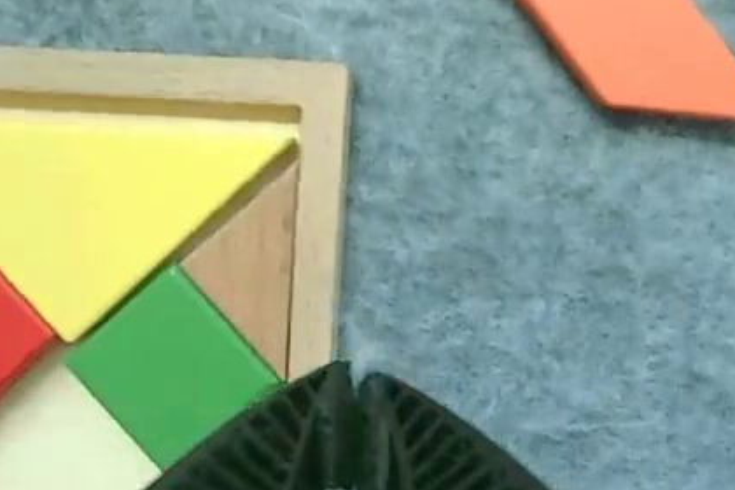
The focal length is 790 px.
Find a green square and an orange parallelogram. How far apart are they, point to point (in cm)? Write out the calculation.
Green square: at (172, 364), depth ≈ 17.5 cm
Orange parallelogram: at (620, 14), depth ≈ 15.8 cm
Offset in the image plane ≈ 11.9 cm
Depth offset = 17.5 - 15.8 = 1.7 cm
Straight-line distance = √(offset in the image plane² + depth offset²) = √(11.9² + 1.7²) = 12.0 cm
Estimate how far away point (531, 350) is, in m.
0.18
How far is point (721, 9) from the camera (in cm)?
16.5
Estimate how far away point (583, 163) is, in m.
0.17
